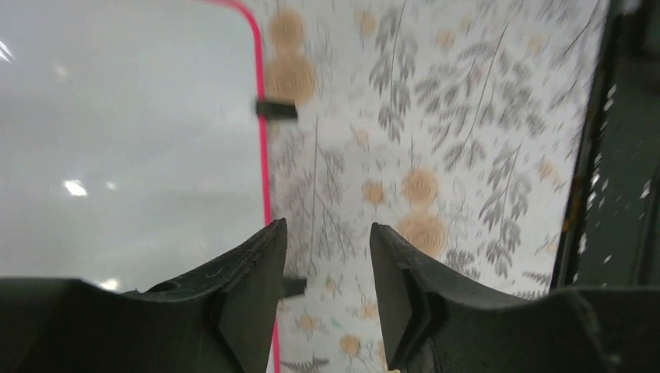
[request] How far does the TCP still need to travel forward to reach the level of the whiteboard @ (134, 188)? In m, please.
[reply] Still 0.098 metres.
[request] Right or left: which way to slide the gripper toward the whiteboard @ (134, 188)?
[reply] Left, as far as I can tell.
